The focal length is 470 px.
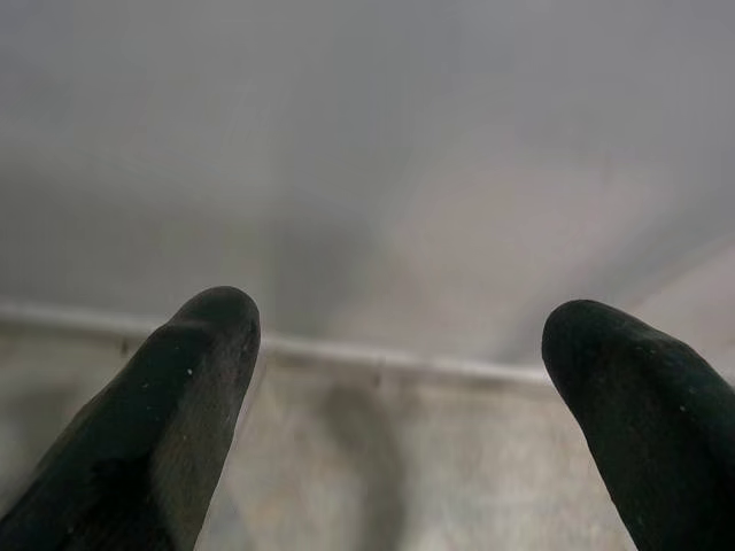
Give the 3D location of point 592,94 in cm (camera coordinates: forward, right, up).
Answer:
(27.4, 13.0, 10.7)

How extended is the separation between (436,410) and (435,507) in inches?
5.73

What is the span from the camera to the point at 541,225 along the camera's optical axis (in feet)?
1.283

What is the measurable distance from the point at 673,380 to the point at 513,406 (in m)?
0.780

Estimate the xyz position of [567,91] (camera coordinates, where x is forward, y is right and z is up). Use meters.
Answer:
(0.273, 0.115, 0.109)

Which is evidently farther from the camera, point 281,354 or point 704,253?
point 281,354

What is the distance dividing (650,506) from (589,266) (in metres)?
0.410

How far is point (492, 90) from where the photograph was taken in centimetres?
27.7

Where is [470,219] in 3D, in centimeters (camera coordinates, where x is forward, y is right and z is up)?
(39.2, 8.3, 4.8)

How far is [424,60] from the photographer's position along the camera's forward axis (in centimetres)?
26.2

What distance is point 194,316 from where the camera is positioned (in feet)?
0.281

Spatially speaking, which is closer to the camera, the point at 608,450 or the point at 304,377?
the point at 608,450

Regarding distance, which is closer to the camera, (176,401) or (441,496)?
(176,401)

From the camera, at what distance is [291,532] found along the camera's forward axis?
0.635m

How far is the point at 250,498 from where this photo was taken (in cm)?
64.5

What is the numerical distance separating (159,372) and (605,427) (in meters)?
0.073

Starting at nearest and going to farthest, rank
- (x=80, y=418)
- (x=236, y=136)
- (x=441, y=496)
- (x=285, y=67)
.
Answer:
(x=80, y=418) → (x=285, y=67) → (x=236, y=136) → (x=441, y=496)

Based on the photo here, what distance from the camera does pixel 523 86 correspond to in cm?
27.3

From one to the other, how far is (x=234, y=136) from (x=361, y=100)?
96mm

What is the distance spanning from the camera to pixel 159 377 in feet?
0.214

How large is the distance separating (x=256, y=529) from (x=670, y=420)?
678 millimetres

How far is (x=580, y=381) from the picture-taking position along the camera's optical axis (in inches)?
3.49

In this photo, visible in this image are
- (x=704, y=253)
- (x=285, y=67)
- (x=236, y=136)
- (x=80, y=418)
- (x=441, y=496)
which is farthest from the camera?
(x=441, y=496)
